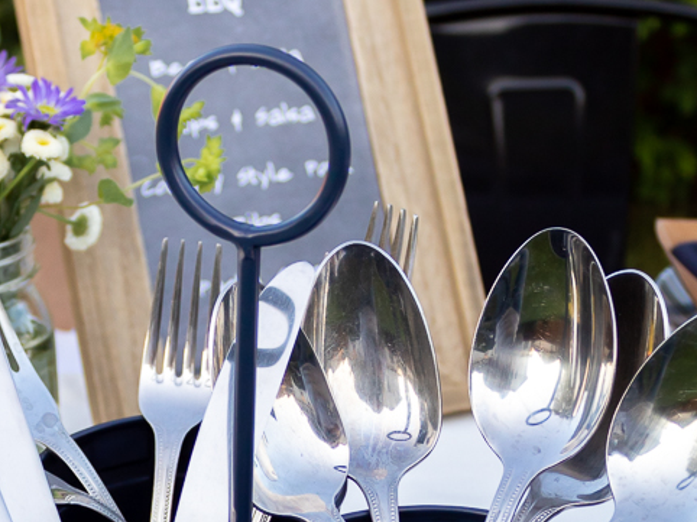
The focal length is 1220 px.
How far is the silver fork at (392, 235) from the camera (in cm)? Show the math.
Opposite edges: (377, 201), (409, 278)
Actual span ≈ 4.7 cm
Apparent span = √((409 - 377)² + (278 - 201)²) = 83 px
Depth = focal length · actual span / apparent span = 1220 · 4.7 / 83 = 69.1 cm
